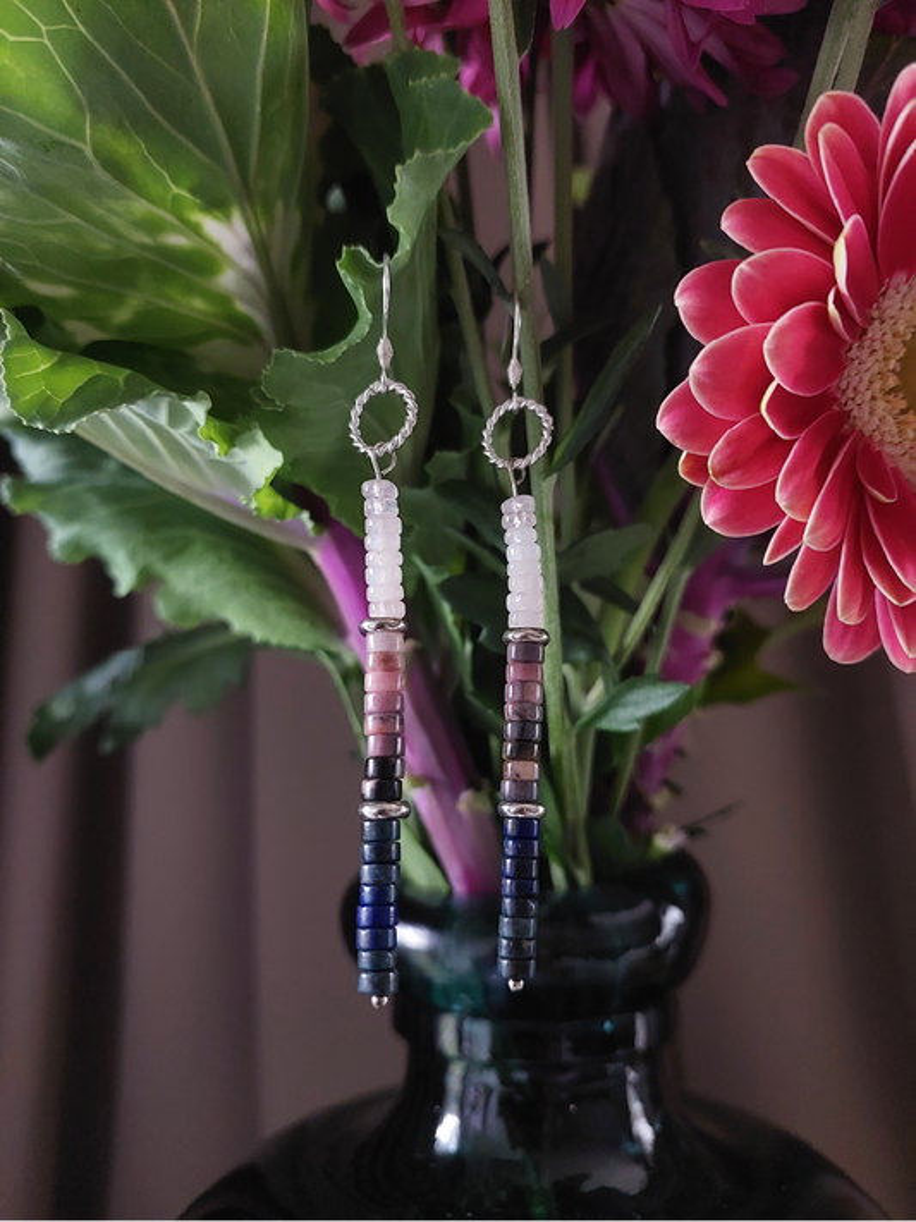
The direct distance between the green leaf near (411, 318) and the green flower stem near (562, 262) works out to 2.3cm.
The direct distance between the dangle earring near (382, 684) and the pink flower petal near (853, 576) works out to 5.4cm.
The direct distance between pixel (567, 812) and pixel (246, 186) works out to 8.4cm.
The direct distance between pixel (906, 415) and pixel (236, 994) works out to 16.7cm.
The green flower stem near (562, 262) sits 19.4cm from the camera.
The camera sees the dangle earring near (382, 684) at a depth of 18.1cm.
